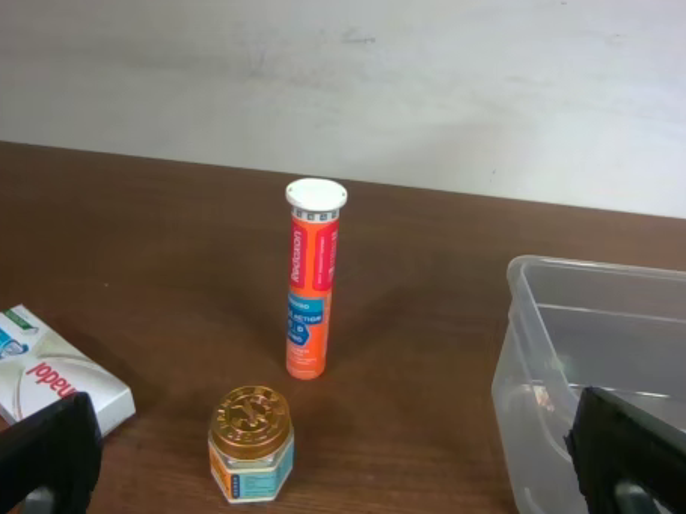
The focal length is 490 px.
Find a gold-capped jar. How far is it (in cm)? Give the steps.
Position in the image: (251, 425)
Edges: (210, 446), (293, 441)
Apparent span = √((293 − 210)² + (446 − 441)²) = 83 px
True span ≈ 4.0 cm
Distance = focal length × true span / apparent span = 490 × 4.0 / 83 = 23.6 cm
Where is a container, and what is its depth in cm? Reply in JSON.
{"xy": [314, 195], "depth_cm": 27.7}
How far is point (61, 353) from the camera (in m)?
0.297
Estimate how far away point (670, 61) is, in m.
0.532
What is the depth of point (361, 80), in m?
0.575
